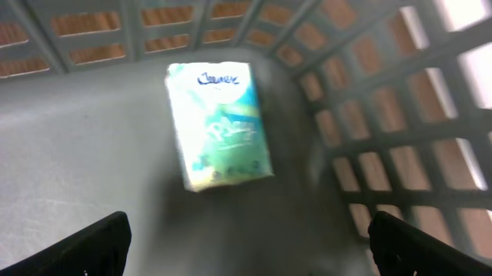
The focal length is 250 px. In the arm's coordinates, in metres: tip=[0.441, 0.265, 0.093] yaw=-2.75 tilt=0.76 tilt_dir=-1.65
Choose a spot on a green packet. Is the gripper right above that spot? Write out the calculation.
Green packet: at (224, 156)
Going straight down, the gripper lands at: (204, 212)
Offset right in the picture ≈ 0.006 m
Offset up in the picture ≈ 0.033 m
Picture right, in the arm's axes = (cos(yaw), sin(yaw)) = (cos(-2.75), sin(-2.75)) = (-0.924, -0.382)
Picture up, in the arm's axes = (-sin(yaw), cos(yaw)) = (0.382, -0.924)
Move = offset right · picture right + offset up · picture up = 0.006 · (-0.924, -0.382) + 0.033 · (0.382, -0.924) = (0.007, -0.033) m
Target = tip + move = (0.441, 0.265) + (0.007, -0.033) = (0.448, 0.232) m
Length of the move = √(0.007² + (-0.033)²) = 0.034 m
Lined up (within 0.02 m)? 0.034 ≥ 0.02, so no
